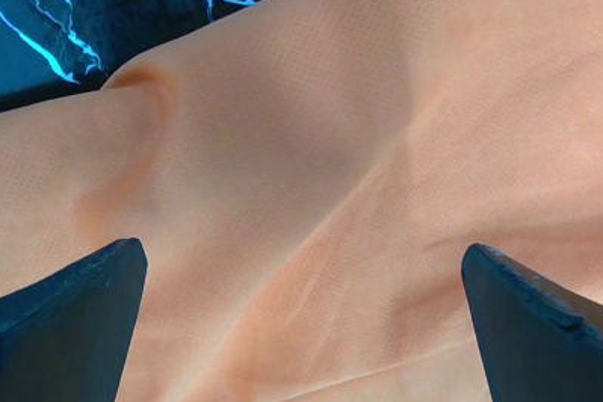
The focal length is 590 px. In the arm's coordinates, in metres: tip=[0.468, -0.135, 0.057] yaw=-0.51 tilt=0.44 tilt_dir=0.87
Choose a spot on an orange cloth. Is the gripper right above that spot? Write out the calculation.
Orange cloth: at (547, 76)
Where the gripper would land: (293, 185)
Offset right in the picture ≈ 0.076 m
Offset up in the picture ≈ 0.037 m
Picture right, in the arm's axes = (cos(yaw), sin(yaw)) = (cos(-0.51), sin(-0.51)) = (0.873, -0.488)
Picture up, in the arm's axes = (-sin(yaw), cos(yaw)) = (0.488, 0.873)
Move = offset right × picture right + offset up × picture up = 0.076 × (0.873, -0.488) + 0.037 × (0.488, 0.873) = (0.084, -0.005) m
Goal = tip + move = (0.468, -0.135) + (0.084, -0.005) = (0.552, -0.140) m
Distance to move = √(0.084² + (-0.005)²) = 0.084 m
Lined up (within 0.02 m)? 0.084 ≥ 0.02, so no
